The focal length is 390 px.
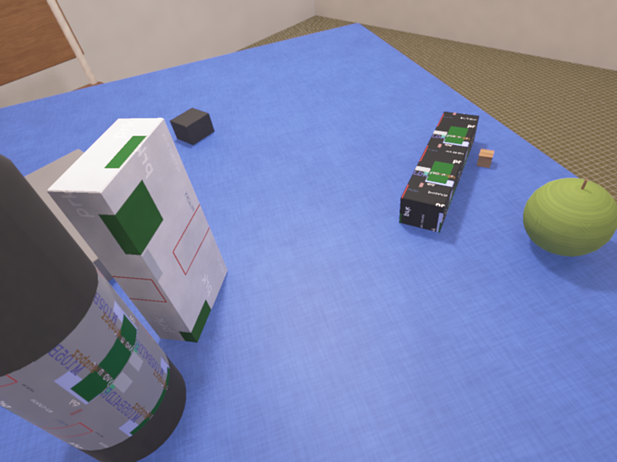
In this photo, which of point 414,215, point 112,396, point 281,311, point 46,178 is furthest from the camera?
point 46,178

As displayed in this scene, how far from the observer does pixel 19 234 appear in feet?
0.58

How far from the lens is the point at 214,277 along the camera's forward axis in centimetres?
40.1

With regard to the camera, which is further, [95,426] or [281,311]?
[281,311]

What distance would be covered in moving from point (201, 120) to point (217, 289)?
1.092 ft

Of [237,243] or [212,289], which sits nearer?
[212,289]

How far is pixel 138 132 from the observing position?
0.29 metres

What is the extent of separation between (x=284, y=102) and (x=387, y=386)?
1.751 ft

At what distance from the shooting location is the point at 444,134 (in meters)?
0.50

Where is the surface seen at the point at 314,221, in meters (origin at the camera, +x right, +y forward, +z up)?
(0.007, 0.472, 0.012)

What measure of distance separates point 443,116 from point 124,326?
46.7cm

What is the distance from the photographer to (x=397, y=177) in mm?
513

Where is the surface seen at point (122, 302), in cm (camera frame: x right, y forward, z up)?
(-12.7, 26.3, -4.9)

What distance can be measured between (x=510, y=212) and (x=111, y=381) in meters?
0.42

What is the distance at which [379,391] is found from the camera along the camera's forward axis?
1.050ft

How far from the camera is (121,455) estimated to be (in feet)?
0.95

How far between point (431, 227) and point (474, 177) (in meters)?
0.12

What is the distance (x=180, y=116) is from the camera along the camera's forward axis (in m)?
0.63

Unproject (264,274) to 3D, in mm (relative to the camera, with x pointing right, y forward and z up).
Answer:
(-48, 423, -48)

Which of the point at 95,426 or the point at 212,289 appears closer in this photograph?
the point at 95,426

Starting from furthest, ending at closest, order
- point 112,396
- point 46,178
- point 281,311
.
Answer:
point 46,178 → point 281,311 → point 112,396

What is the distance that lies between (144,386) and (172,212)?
0.13 meters

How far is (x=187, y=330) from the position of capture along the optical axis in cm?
35.7
